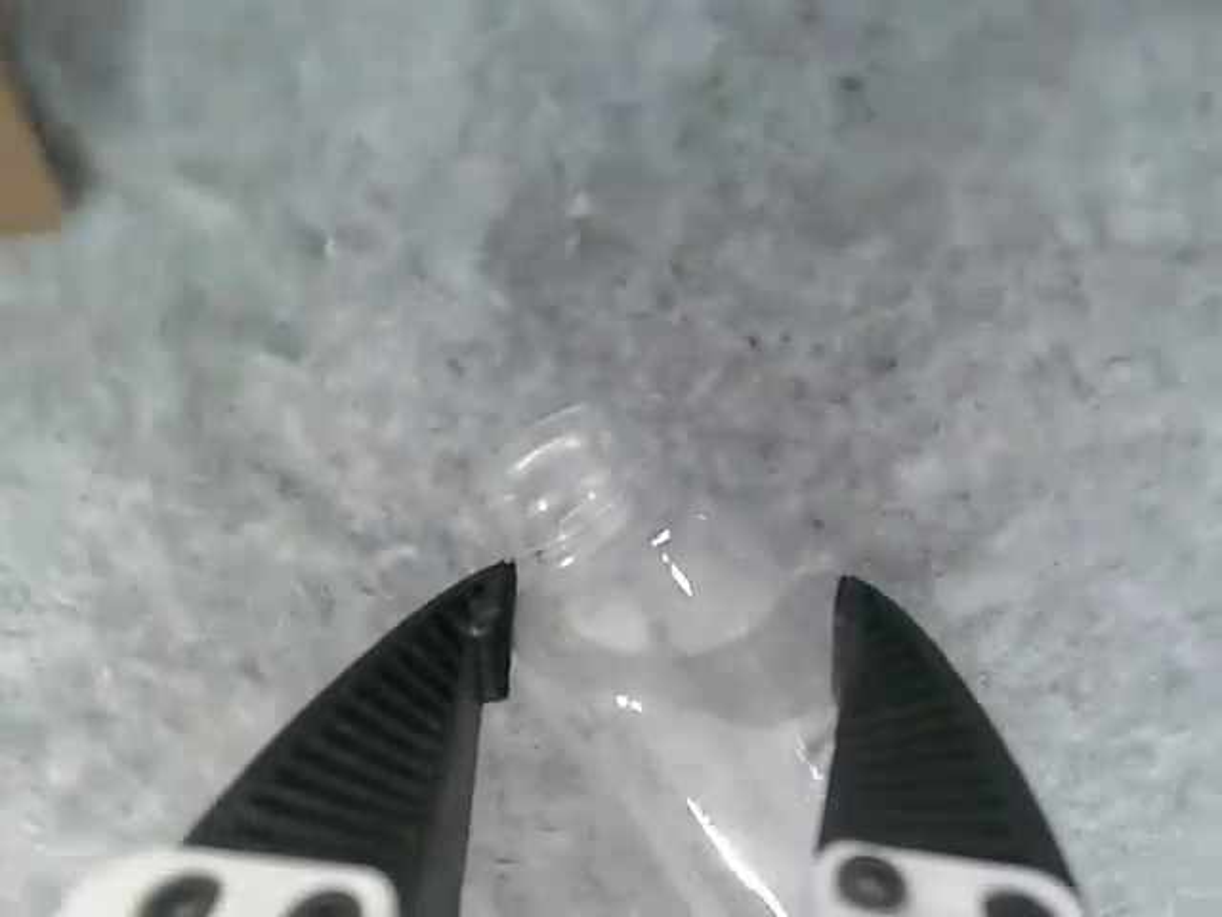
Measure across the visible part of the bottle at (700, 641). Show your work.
True size ≈ 5.0 cm
Edges: (573, 742), (791, 571)
Size in the image = √((791 − 573)² + (742 − 571)²) = 277 px
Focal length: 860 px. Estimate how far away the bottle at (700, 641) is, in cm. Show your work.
Distance from the camera = focal length × true size / size in the image = 860 × 5.0 / 277 = 15.5 cm
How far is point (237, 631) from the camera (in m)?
0.146
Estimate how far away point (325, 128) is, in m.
0.118
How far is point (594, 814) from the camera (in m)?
0.160
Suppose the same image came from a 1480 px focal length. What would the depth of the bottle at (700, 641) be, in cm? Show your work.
Distance from the camera = focal length × true size / size in the image = 1480 × 5.0 / 277 = 26.7 cm
